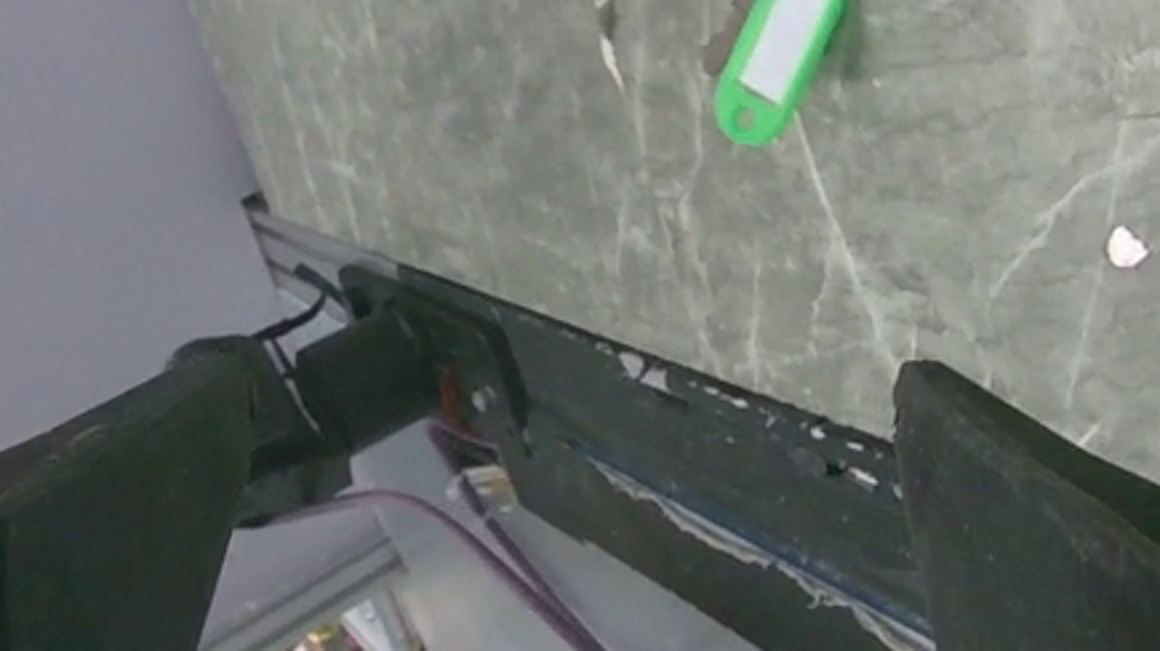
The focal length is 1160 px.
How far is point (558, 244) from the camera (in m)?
0.46
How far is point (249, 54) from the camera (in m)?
0.70
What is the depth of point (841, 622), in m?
0.38
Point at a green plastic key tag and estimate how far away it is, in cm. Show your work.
Location: (801, 4)
Edge pixels: (742, 27), (818, 65)
Apparent size = √((818 - 742)² + (65 - 27)²) = 85 px
Physical size ≈ 2.1 cm
Depth = focal length · physical size / apparent size = 1160 · 2.1 / 85 = 28.7 cm
